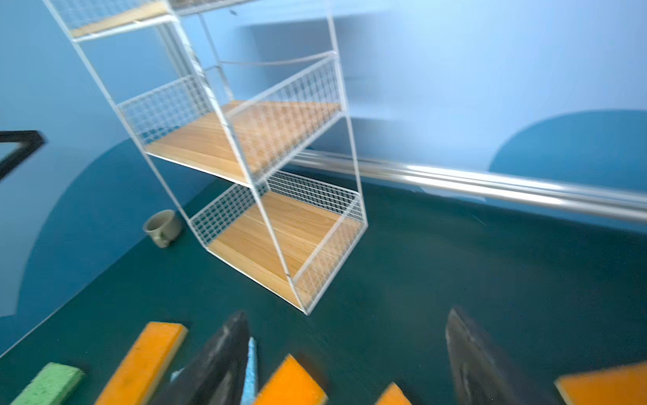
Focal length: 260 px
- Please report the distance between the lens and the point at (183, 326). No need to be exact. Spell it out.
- nineteen inches
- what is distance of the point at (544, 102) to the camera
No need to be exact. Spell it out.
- fourteen inches
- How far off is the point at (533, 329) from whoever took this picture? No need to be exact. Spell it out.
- fourteen inches
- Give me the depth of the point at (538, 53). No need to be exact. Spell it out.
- twelve inches
